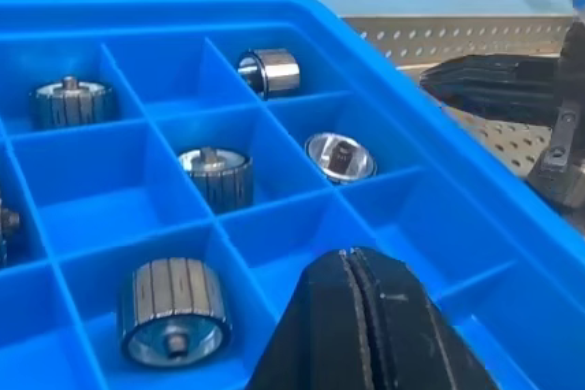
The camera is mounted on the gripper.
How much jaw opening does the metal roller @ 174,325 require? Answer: 3.1 centimetres.
